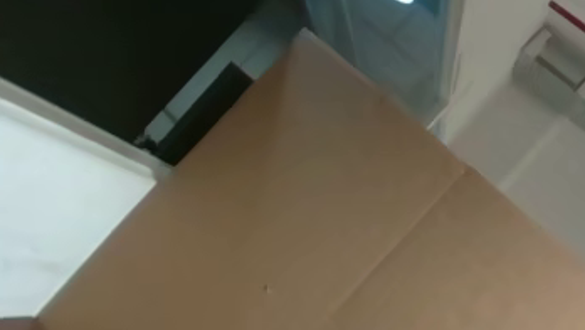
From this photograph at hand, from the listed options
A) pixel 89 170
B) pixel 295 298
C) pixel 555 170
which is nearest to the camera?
pixel 89 170

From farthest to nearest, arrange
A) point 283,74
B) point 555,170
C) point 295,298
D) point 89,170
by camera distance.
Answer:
point 555,170 > point 283,74 > point 295,298 > point 89,170

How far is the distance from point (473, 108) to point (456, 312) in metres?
2.52

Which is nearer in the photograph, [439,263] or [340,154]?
[439,263]

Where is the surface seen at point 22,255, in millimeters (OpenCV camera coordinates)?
(-437, 148, 907)

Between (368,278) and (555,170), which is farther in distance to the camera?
(555,170)

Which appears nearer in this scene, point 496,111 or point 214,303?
point 214,303

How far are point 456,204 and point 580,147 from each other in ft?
9.06

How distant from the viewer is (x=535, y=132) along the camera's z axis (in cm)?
333.1

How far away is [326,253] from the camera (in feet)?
3.17

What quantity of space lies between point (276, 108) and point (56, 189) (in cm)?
40.3

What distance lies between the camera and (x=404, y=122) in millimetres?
988

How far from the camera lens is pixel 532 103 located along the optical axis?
3.37 meters

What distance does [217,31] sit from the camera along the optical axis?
3.498 ft

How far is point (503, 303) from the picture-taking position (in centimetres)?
89.2

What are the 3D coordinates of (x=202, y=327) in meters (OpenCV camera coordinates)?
(-0.162, 0.296, 0.985)

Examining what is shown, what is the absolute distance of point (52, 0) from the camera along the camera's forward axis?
0.76 metres

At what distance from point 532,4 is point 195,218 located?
218.5cm

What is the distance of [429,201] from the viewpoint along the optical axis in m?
0.95

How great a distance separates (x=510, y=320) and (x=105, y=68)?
78.5 cm

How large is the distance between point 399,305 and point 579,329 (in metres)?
0.30

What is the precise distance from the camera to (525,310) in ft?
2.90

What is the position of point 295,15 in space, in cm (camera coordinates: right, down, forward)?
(0.8, -30.1, 114.2)
